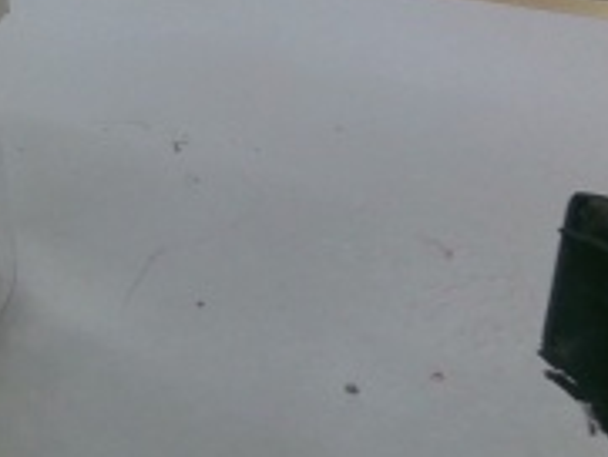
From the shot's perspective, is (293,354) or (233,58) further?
(233,58)

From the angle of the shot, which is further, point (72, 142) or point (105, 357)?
point (72, 142)

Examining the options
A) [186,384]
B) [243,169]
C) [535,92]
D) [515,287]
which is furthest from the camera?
[535,92]

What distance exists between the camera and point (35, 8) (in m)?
0.384

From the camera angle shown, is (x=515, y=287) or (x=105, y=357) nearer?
(x=105, y=357)

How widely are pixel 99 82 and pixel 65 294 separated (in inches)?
5.52

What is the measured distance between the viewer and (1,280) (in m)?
0.186

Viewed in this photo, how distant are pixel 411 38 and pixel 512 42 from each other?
0.157 feet

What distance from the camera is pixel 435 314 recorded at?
0.212 meters

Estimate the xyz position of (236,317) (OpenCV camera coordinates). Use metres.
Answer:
(-0.019, 0.024, 0.202)

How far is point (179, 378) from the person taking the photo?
0.600 feet

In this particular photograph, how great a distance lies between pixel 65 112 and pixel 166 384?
0.494 feet

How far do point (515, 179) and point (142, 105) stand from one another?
0.472ft

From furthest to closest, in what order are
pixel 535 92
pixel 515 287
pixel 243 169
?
pixel 535 92 → pixel 243 169 → pixel 515 287

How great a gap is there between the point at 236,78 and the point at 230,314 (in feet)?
0.500

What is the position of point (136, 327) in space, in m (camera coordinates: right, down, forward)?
(-0.045, 0.027, 0.194)

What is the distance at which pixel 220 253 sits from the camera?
223 mm

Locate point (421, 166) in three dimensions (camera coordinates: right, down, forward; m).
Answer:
(0.040, -0.023, 0.274)

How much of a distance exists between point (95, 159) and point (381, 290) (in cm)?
11.4

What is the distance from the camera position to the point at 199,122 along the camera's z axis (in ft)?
0.945

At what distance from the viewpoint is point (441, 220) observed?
248 millimetres

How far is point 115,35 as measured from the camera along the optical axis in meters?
0.359

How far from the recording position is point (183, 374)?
0.184m
